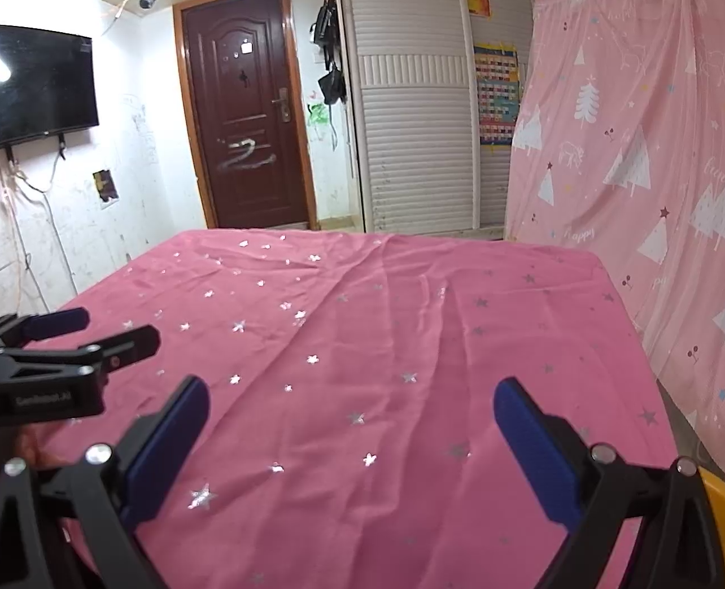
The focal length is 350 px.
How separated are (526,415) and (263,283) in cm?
27.4

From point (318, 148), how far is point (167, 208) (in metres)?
1.288

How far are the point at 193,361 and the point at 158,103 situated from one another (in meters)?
2.705

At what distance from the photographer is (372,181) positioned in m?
1.996

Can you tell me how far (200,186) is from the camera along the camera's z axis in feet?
7.912

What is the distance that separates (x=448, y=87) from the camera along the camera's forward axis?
1.748 m

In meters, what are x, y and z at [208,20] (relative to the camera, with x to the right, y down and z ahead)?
(-1.136, -2.043, 1.798)

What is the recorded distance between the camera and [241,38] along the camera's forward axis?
194.1 cm

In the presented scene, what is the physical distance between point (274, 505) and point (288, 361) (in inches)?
4.06

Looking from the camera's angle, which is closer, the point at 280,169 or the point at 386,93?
the point at 386,93

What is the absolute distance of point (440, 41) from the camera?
159.8cm

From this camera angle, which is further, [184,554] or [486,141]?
[486,141]

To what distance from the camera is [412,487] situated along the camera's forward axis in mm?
134

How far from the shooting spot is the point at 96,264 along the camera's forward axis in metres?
1.448

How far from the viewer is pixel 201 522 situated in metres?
0.117

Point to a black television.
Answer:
[28,86]

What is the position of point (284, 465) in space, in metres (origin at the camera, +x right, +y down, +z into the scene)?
(-0.037, 0.082, 0.148)

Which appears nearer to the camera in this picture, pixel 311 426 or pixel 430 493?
pixel 430 493
